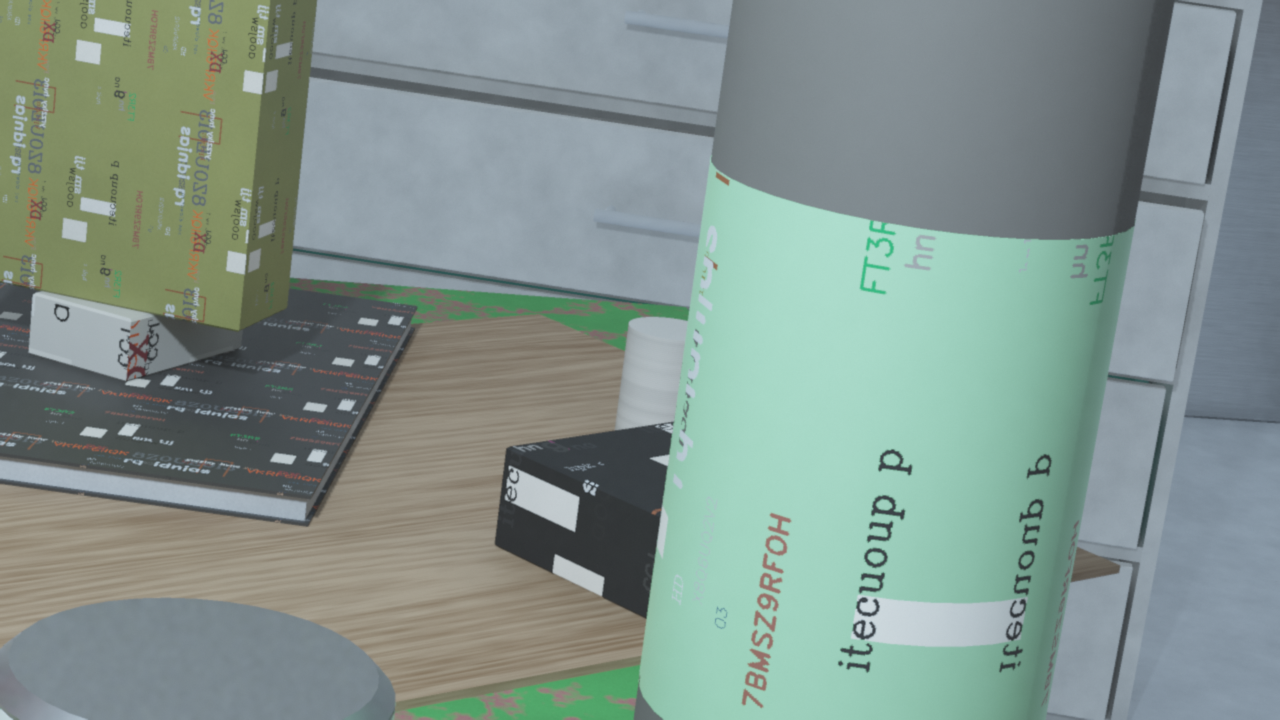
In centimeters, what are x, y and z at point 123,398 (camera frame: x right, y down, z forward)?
(-15.9, 1.2, 82.9)

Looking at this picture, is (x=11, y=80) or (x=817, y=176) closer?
(x=817, y=176)

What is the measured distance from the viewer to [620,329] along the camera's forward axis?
1.040 m

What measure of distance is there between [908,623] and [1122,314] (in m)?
1.755

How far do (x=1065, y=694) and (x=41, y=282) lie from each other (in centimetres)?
165.5

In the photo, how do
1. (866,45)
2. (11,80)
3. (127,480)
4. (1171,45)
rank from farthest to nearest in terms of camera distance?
(1171,45)
(11,80)
(127,480)
(866,45)

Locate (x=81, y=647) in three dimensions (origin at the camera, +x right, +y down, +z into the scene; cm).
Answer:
(-11.7, 6.0, 56.7)

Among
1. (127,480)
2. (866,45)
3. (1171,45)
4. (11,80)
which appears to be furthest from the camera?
(1171,45)

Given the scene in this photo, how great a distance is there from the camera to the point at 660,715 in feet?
1.854

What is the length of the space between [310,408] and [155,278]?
2.50 inches

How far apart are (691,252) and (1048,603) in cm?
173.7

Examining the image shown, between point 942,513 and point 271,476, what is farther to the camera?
point 271,476

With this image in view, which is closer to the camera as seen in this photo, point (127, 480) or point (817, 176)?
point (817, 176)

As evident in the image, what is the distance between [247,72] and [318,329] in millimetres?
139

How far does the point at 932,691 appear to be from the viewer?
21.23 inches

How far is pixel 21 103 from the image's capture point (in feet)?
2.773

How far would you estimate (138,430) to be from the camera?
2.624 feet

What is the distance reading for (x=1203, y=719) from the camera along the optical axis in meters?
2.461

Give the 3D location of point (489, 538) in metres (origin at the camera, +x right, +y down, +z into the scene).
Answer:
(-0.043, 0.051, 0.775)

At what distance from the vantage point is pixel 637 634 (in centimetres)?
71.6

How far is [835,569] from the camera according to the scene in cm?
53.2

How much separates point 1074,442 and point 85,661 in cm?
20.8

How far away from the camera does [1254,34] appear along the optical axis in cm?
223.3
